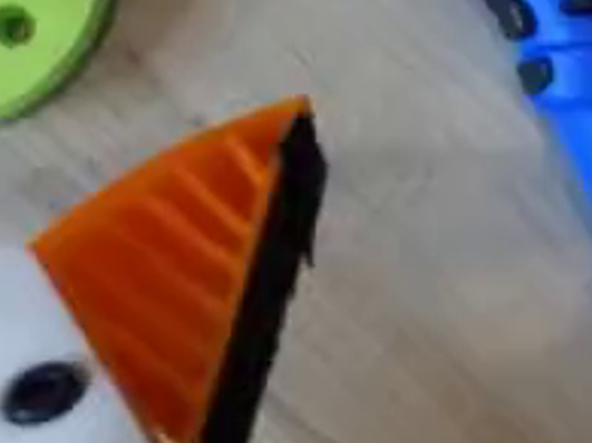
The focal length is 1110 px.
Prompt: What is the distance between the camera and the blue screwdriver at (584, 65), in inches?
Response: 11.3 in

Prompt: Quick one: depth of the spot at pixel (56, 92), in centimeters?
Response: 30.7 cm

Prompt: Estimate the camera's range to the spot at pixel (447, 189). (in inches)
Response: 12.7 in

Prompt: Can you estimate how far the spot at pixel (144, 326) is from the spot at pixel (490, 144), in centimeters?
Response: 20.1 cm

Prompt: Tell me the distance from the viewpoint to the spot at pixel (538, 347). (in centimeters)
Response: 33.0 cm

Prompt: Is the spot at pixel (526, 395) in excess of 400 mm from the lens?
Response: no

